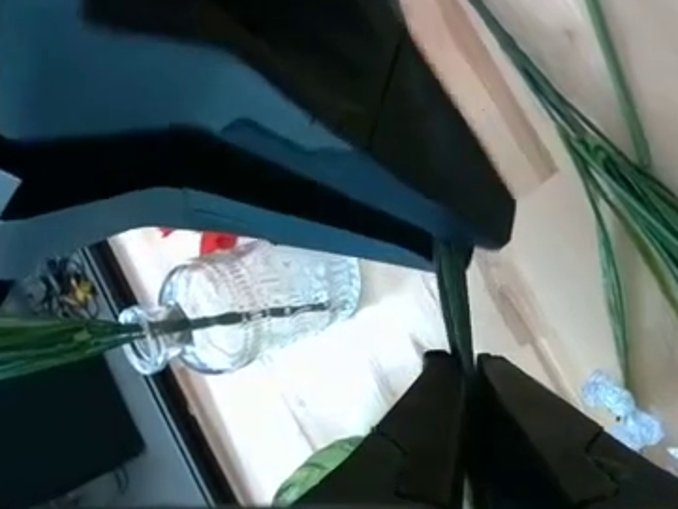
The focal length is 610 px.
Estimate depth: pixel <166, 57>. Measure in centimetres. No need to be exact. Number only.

7

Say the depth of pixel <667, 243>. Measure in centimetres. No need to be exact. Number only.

23

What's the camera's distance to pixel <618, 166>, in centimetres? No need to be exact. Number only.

24

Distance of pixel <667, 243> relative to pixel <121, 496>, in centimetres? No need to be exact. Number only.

333

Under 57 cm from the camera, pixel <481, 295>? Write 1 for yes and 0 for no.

1

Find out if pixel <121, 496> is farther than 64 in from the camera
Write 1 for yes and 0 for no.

1

